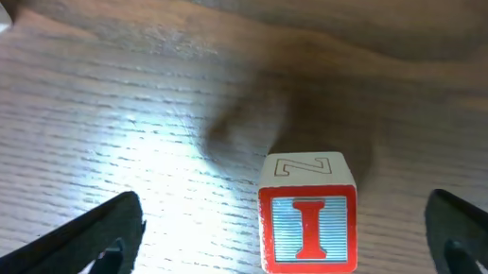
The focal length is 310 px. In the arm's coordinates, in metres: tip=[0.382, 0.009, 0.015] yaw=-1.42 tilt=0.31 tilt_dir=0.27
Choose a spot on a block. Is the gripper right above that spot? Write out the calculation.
Block: pixel (307, 194)
Going straight down, the gripper lands at: (278, 215)
Error right in the image: about 0.009 m
Error up in the image: about 0.009 m
Image right, in the arm's axes = (cos(yaw), sin(yaw)) = (cos(-1.42), sin(-1.42)) = (0.150, -0.989)
Image up, in the arm's axes = (-sin(yaw), cos(yaw)) = (0.989, 0.150)
Move = error right * image right + error up * image up = 0.009 * (0.150, -0.989) + 0.009 * (0.989, 0.150) = (0.010, -0.008) m
Target = tip + move = (0.382, 0.009) + (0.010, -0.008) = (0.392, 0.001) m
Length of the move = sqrt(0.010^2 + (-0.008)^2) = 0.013 m
Lined up (within 0.02 m)? 0.013 < 0.02, so yes
